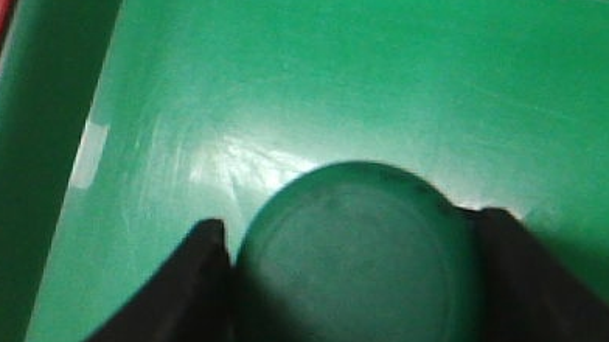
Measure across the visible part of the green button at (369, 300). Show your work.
Real span ≈ 3.2 cm
Edge pixels: (236, 300), (482, 300)
Span in the image = 482 − 236 = 246 px
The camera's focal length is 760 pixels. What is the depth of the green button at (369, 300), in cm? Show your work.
Distance = focal length × real span ÷ span in the image = 760 × 3.2 ÷ 246 = 9.9 cm
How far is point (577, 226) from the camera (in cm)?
18.5
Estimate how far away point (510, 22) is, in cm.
19.9
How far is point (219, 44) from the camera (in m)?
0.218
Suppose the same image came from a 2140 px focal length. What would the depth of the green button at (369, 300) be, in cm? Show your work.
Distance = focal length × real span ÷ span in the image = 2140 × 3.2 ÷ 246 = 27.8 cm
